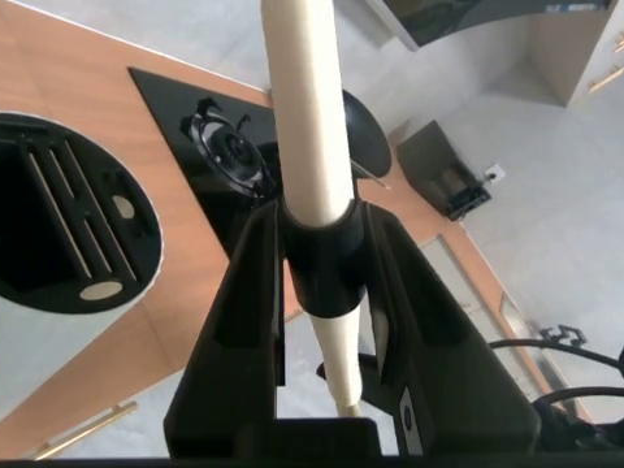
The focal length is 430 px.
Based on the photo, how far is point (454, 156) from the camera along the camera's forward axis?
1477 millimetres

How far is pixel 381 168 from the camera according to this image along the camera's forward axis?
1045mm

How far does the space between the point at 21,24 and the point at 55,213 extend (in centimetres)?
51.8

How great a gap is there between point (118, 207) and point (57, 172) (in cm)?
4.1

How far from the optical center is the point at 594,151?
152.9 cm

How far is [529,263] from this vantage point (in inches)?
63.45

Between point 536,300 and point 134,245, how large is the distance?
1649 millimetres

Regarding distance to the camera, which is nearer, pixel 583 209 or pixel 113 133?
pixel 113 133

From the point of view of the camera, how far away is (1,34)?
21.08 inches

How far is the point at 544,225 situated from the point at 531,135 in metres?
0.336

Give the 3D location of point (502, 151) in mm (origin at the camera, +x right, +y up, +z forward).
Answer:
(720, 315, 1657)

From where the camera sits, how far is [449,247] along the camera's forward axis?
142.2 centimetres

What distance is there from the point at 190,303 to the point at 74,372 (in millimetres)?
183

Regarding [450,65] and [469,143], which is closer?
[450,65]

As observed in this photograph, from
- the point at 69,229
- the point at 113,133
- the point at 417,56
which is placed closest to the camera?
the point at 69,229

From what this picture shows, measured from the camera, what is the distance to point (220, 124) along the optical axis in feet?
2.764

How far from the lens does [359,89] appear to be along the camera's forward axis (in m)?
1.312

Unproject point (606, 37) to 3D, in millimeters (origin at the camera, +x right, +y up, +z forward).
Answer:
(705, 473, 1056)

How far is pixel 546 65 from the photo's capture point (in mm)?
1466

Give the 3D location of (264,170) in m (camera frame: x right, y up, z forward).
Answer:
(-0.105, 0.136, 0.912)

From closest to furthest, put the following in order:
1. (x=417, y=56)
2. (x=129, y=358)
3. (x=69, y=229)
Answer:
(x=69, y=229) < (x=129, y=358) < (x=417, y=56)

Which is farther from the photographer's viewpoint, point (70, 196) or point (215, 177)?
point (215, 177)

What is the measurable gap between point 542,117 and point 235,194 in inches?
51.87
